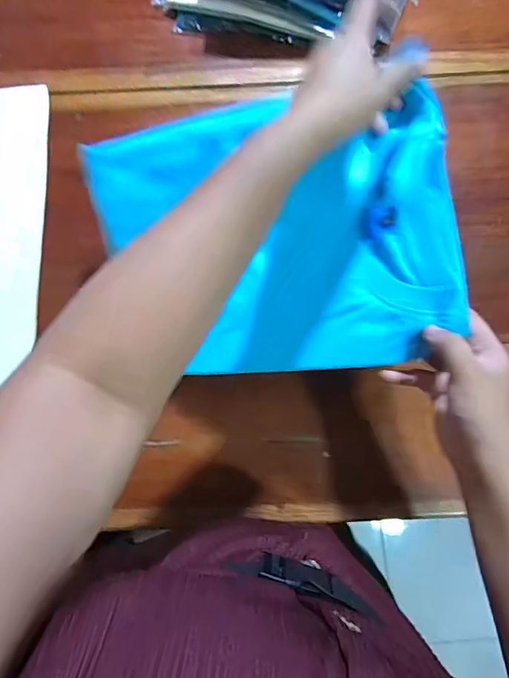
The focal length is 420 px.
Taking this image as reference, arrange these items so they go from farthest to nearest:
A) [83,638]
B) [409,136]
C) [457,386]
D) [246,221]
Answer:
[409,136] → [457,386] → [246,221] → [83,638]

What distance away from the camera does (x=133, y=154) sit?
0.432 metres

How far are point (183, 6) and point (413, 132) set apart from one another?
1.525 ft

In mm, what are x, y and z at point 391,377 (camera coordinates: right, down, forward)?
(117, 33, 363)

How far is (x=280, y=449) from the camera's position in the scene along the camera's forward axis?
47.7 centimetres

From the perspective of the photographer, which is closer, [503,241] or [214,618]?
[214,618]

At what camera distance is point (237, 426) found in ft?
1.570

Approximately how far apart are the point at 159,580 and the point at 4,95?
0.677m

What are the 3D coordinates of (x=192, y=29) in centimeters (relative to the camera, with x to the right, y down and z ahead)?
(-8.9, -44.3, 60.6)

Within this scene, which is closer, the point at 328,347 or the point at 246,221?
the point at 246,221

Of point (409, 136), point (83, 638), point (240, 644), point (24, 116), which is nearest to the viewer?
point (83, 638)

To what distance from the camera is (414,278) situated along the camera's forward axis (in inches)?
13.70

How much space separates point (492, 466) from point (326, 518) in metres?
0.202

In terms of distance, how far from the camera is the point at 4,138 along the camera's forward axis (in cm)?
59.2

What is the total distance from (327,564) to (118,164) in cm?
41.7

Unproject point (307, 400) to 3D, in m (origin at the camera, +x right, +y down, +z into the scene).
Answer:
(0.061, 0.071, 0.489)

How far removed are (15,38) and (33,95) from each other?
0.100 m

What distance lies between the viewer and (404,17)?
2.039ft

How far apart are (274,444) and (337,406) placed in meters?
0.085

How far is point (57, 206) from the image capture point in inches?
22.19

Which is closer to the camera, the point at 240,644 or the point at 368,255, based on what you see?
the point at 240,644

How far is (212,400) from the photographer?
18.70 inches

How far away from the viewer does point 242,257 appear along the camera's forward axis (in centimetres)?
29.7
